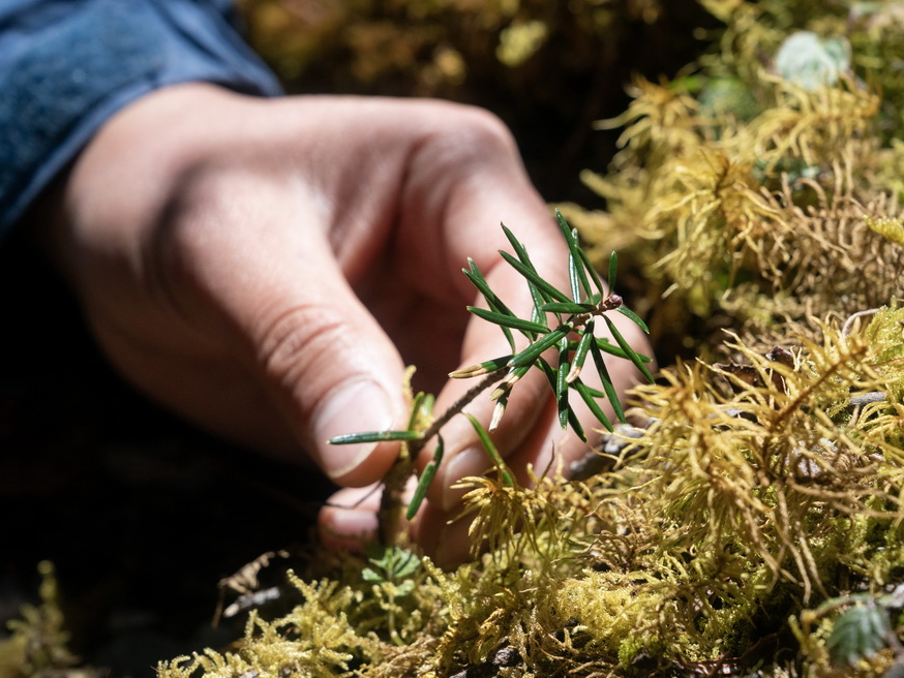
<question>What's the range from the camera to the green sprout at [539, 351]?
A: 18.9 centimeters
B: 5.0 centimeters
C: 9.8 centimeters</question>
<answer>A</answer>
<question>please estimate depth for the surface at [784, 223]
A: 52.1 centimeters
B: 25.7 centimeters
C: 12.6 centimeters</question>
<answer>B</answer>
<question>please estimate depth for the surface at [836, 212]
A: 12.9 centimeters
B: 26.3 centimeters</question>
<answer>B</answer>
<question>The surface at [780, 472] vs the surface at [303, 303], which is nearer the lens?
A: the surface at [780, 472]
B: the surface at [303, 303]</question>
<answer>A</answer>
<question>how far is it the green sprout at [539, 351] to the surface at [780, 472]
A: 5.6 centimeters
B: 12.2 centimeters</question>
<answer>A</answer>
